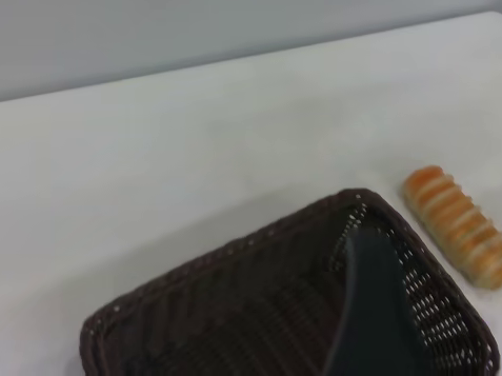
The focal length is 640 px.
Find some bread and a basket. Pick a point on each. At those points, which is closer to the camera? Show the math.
Bread: pixel (468, 238), depth ≈ 66.6 cm
Basket: pixel (253, 307), depth ≈ 58.7 cm
Comparison: 58.7 < 66.6
Closer: basket
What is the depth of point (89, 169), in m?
0.66
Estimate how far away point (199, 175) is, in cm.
68.6
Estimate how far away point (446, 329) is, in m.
0.56
